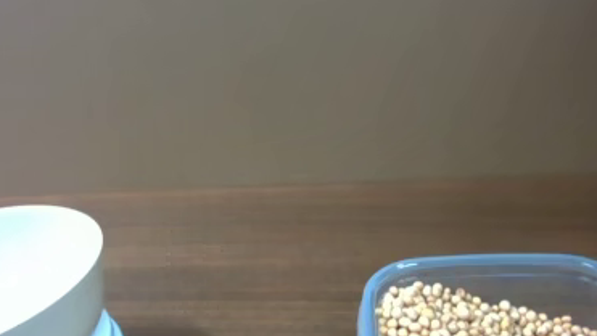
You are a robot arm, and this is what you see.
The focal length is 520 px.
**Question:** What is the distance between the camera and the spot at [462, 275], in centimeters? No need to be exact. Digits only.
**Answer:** 33

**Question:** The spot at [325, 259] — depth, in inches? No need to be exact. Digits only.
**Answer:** 19

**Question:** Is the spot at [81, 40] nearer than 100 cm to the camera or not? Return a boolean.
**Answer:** true

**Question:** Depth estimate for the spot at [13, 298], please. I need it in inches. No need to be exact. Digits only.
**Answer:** 15

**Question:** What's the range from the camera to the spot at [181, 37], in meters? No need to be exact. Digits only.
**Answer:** 0.58

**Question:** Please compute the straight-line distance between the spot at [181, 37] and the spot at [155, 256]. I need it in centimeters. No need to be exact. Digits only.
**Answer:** 24

